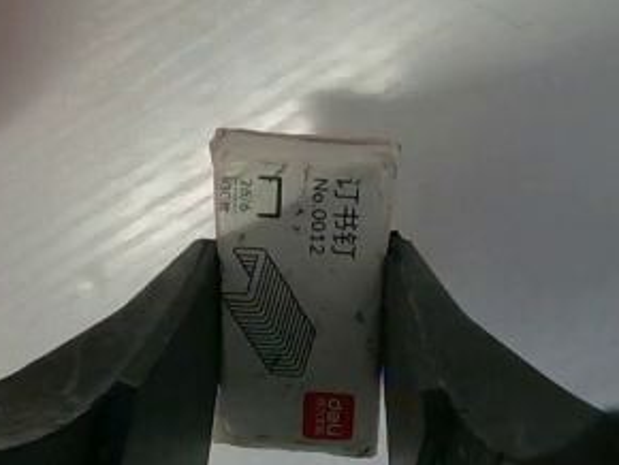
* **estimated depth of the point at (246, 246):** 14 centimeters
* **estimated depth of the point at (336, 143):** 13 centimeters
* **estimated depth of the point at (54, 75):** 18 centimeters
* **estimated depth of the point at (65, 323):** 20 centimeters
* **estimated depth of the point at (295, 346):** 14 centimeters
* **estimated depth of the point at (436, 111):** 16 centimeters
